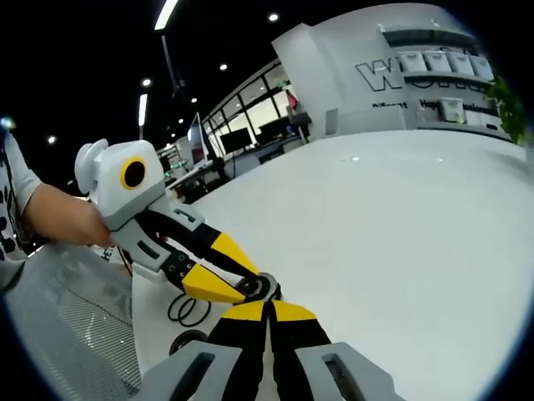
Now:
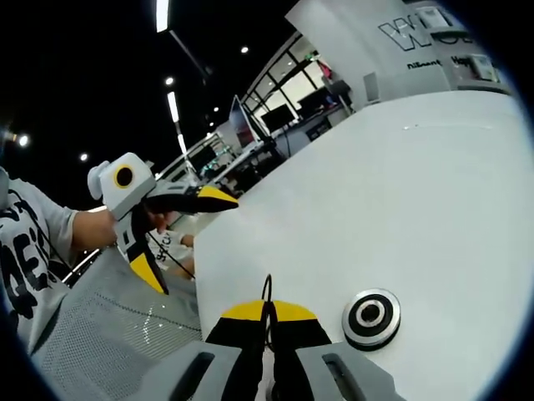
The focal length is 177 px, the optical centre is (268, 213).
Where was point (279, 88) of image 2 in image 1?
[245, 111]
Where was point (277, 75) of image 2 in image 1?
[246, 98]
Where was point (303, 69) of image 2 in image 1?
[272, 96]
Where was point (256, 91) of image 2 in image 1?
[223, 110]
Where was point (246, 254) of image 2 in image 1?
hidden
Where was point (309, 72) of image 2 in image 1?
[277, 100]
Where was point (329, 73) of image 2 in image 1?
[294, 104]
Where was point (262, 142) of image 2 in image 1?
[211, 161]
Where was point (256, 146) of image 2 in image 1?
[205, 164]
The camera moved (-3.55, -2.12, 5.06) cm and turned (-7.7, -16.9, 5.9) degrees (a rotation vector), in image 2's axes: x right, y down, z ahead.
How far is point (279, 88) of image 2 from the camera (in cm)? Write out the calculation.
Match in image 1: (245, 111)
Lens distortion: too large to triangulate
Estimated depth: about 287.5 cm
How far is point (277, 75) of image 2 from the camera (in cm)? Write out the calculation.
Match in image 1: (246, 98)
Lens distortion: too large to triangulate
Estimated depth: about 269.4 cm
